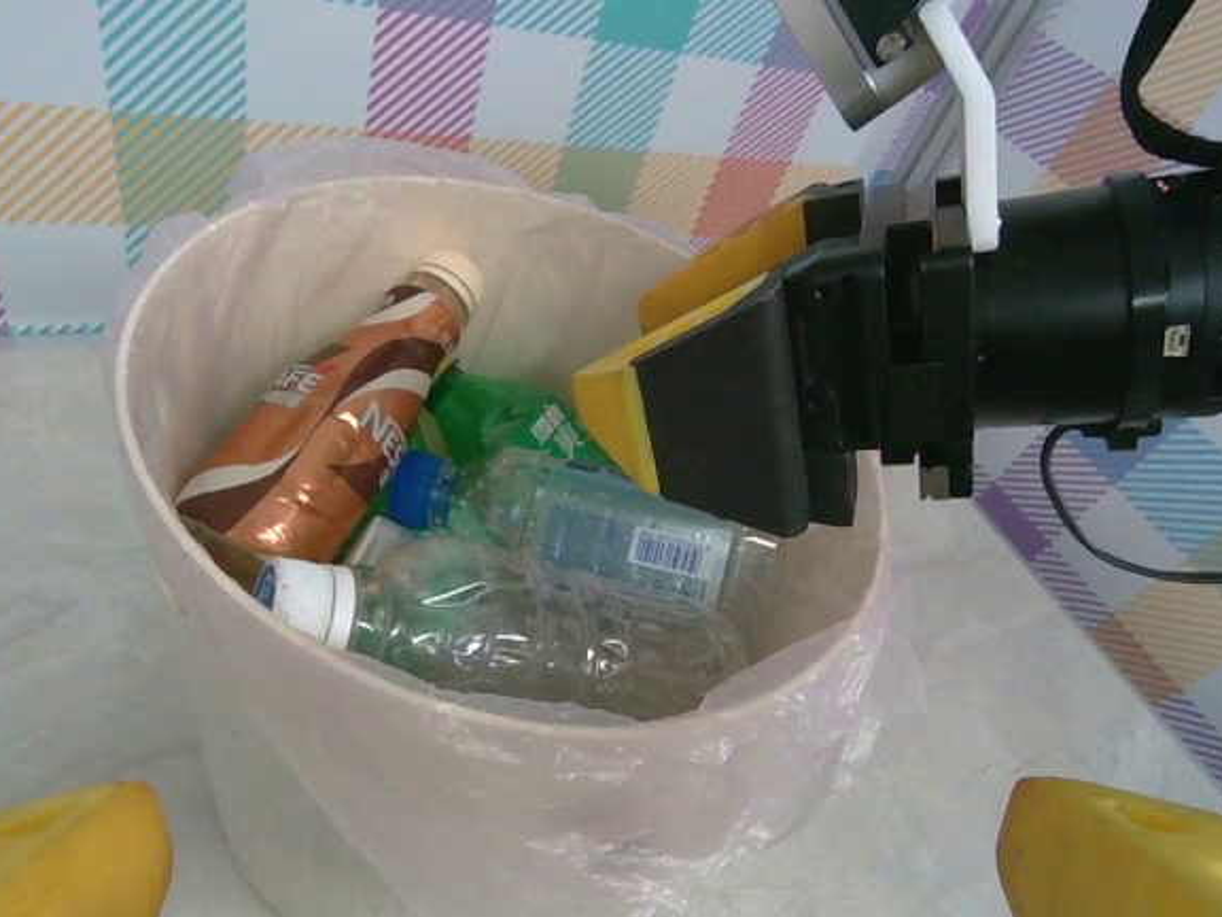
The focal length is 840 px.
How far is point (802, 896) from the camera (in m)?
0.508
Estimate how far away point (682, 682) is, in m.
0.269
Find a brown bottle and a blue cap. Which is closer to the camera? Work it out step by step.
Brown bottle: pixel (287, 487), depth ~ 29.6 cm
Blue cap: pixel (425, 476), depth ~ 34.6 cm
Compare the depths: 29.6 < 34.6
Answer: brown bottle
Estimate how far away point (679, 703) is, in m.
0.267
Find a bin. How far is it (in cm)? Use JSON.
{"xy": [533, 839], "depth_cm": 20.9}
